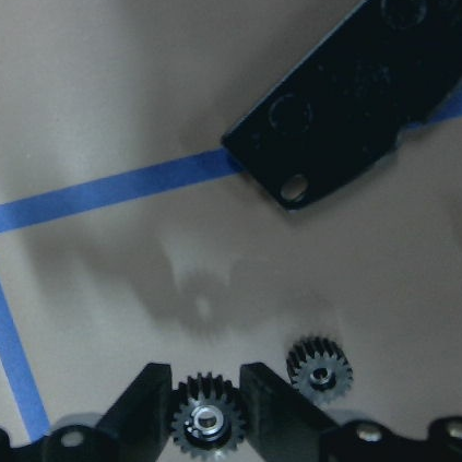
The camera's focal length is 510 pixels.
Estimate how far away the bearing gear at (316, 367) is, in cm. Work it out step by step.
True span ≈ 2.3 cm
Endpoints: (302, 340), (334, 399)
Span in the image = √((334 − 302)² + (399 − 340)²) = 67 px
Distance from the camera = focal length × true span / span in the image = 510 × 2.3 / 67 = 17.5 cm
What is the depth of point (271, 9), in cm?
16.0
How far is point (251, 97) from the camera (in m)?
0.166
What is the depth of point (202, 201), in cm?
17.5
